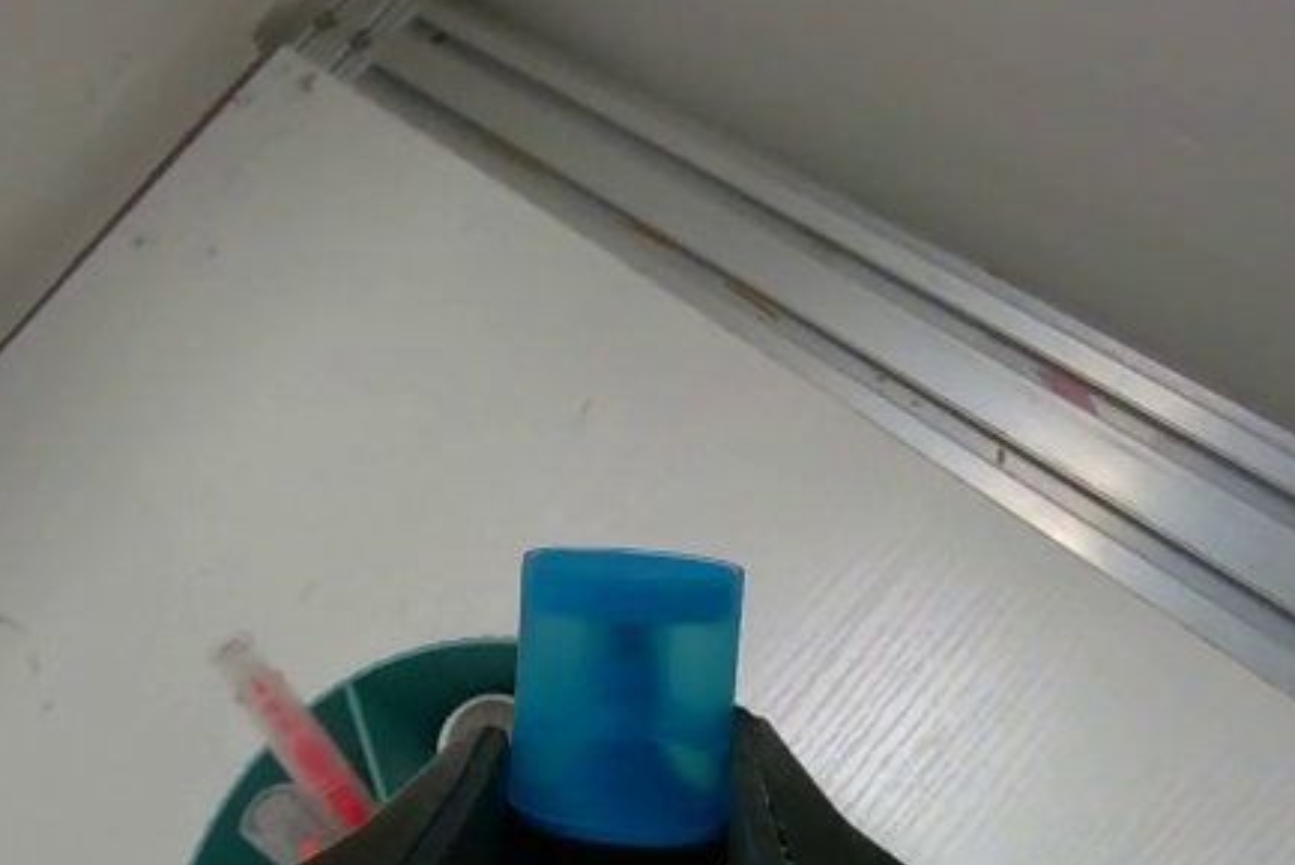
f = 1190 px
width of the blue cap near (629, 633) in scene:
25 millimetres
